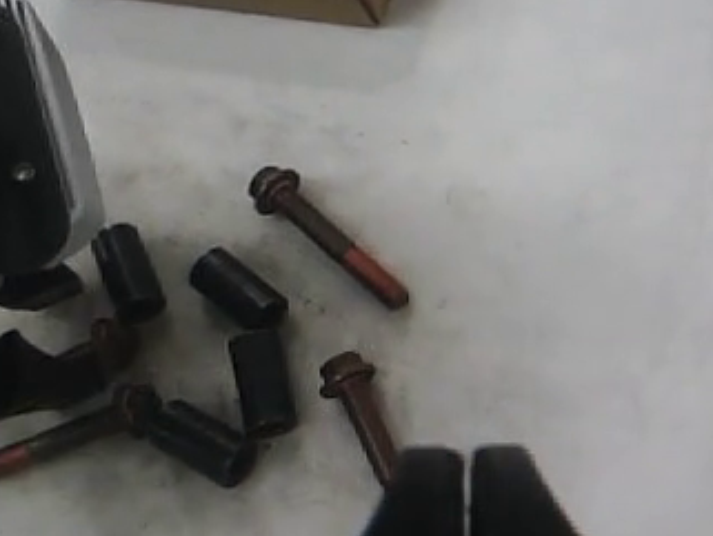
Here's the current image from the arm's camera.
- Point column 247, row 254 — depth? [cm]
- 41.6 centimetres
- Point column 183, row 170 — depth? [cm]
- 43.8 centimetres
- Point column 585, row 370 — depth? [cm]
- 36.1 centimetres
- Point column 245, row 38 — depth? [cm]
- 45.1 centimetres
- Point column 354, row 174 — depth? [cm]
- 41.4 centimetres
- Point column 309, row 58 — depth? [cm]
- 43.8 centimetres
